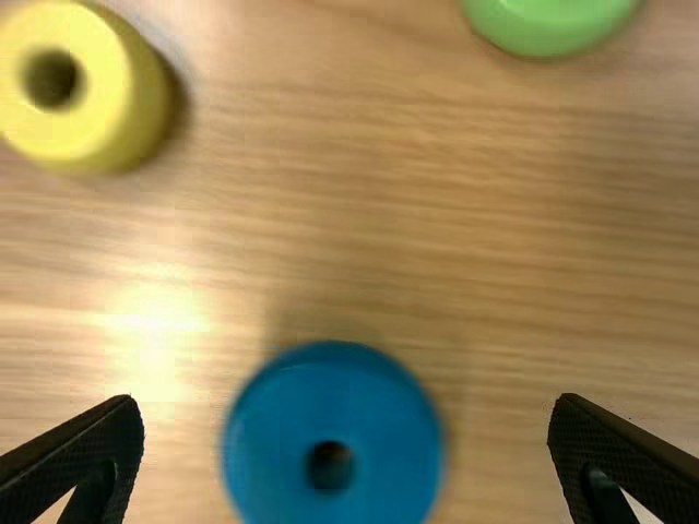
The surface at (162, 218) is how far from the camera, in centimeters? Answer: Estimated at 13.6 cm.
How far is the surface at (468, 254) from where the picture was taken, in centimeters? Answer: About 13.3 cm.
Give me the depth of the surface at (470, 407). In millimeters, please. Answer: 137 mm.
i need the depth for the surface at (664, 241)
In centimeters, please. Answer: That's 13.1 cm.
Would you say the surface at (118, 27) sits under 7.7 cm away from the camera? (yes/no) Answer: no
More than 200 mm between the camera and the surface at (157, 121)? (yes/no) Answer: no
